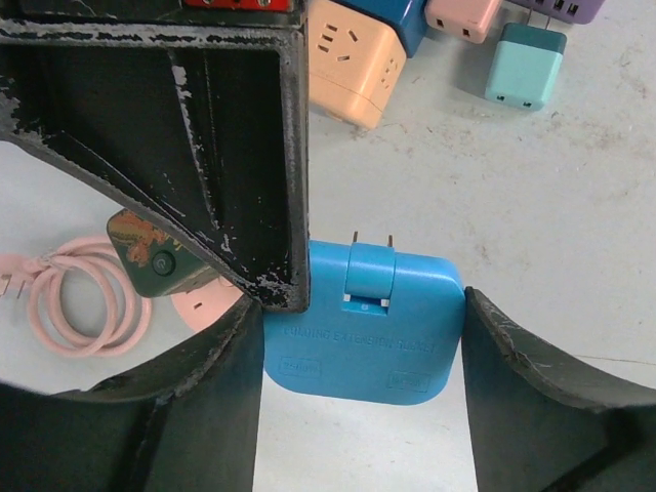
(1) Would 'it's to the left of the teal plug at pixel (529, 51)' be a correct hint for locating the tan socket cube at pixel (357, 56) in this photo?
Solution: Yes
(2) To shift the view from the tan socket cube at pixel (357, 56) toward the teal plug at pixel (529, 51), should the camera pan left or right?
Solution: Right
